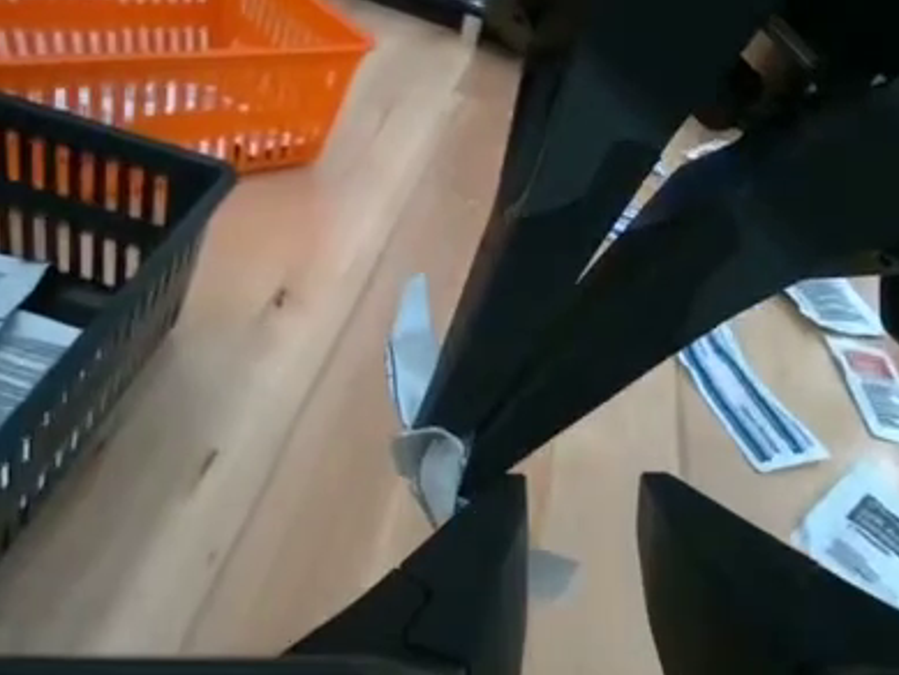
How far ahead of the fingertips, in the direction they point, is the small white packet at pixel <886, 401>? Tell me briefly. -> Around 20.2 centimeters forward.
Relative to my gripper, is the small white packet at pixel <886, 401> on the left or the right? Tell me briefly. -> For the small white packet at pixel <886, 401>, it's right.
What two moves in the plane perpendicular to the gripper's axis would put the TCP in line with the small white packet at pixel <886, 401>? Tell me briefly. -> Shift 14.7 centimeters right and 6.2 centimeters down.
